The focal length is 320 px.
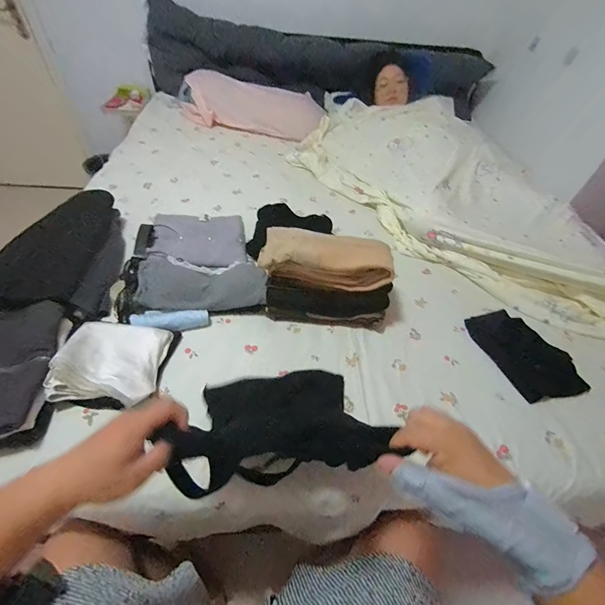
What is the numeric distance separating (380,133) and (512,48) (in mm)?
883

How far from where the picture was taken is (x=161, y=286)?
0.744m

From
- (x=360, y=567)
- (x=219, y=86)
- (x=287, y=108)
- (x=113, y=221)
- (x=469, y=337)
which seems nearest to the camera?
(x=360, y=567)

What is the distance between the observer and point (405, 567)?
0.507 metres

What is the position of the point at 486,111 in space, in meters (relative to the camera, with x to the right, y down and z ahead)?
(0.995, -1.036, 1.726)

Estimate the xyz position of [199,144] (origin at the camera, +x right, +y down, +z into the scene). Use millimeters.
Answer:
(-455, -700, 1411)

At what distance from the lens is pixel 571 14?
4.173 feet

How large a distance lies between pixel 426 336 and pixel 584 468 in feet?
1.200

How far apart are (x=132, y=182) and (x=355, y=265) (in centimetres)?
88.7

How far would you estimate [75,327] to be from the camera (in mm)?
634

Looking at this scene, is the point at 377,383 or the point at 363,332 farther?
the point at 363,332

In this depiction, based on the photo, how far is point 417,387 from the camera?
2.232ft

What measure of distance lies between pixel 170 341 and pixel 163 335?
0.021 m

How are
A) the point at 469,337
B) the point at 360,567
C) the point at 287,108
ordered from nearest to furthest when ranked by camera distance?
the point at 360,567 → the point at 469,337 → the point at 287,108

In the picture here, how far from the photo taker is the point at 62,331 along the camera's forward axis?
2.009ft

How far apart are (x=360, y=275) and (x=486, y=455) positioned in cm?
48.5

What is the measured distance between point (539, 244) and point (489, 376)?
49.6 centimetres

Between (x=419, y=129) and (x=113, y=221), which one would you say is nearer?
(x=113, y=221)

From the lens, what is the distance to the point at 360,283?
738 mm

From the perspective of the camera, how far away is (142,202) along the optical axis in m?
1.049

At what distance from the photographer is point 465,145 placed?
127.4cm

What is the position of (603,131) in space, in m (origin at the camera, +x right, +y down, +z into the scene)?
(1.077, -0.612, 1.138)
